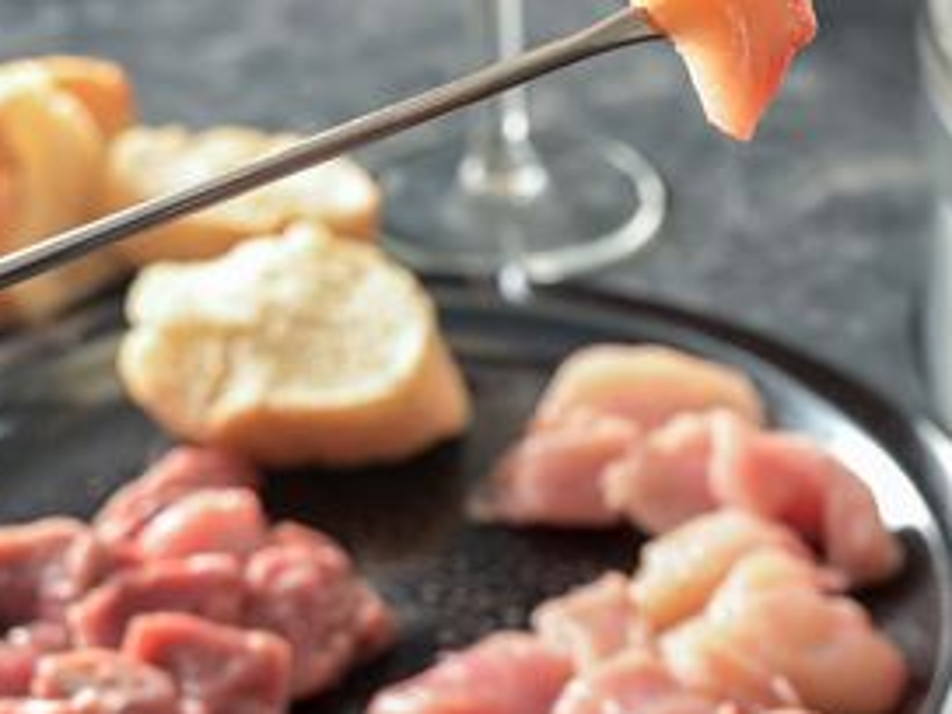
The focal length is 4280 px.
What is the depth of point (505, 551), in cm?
82.9
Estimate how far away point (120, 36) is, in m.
1.039
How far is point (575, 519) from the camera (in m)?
0.830
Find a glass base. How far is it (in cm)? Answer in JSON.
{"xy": [523, 208], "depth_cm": 96.1}
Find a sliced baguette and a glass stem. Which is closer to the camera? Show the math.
Sliced baguette: at (292, 351), depth ≈ 85.2 cm
Glass stem: at (495, 40), depth ≈ 94.5 cm
Comparison: 85.2 < 94.5
Closer to the camera: sliced baguette
